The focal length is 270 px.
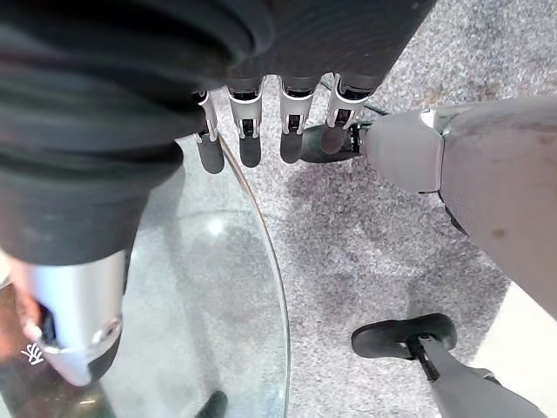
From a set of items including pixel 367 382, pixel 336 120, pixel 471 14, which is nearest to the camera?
pixel 336 120

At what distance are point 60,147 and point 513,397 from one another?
490 mm

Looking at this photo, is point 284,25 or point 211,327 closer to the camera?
point 284,25

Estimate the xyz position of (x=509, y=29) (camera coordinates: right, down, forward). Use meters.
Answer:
(0.409, -0.319, 0.442)

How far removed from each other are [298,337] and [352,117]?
23.14 inches

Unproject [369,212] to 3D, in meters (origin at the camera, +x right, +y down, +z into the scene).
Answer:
(0.215, -0.021, 0.550)

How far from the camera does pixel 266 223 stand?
58.4 cm

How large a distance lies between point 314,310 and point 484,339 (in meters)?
0.35

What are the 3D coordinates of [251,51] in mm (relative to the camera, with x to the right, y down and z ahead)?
(-2, -40, 65)

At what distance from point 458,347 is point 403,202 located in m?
0.33

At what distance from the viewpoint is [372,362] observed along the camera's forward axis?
0.62 m

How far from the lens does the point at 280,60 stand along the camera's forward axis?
0.07m

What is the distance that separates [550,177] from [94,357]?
6.73 inches

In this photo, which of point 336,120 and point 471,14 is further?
point 471,14

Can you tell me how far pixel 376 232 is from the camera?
0.56 meters

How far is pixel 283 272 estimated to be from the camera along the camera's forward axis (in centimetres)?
60.2

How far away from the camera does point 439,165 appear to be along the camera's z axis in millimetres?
203

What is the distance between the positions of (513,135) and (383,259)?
0.47 m

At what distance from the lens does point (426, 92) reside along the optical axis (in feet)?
1.58

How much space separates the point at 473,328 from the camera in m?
0.56

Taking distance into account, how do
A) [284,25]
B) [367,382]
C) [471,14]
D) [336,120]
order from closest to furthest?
[284,25], [336,120], [471,14], [367,382]

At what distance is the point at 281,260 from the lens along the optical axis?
0.60 metres

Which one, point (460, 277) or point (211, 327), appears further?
point (460, 277)
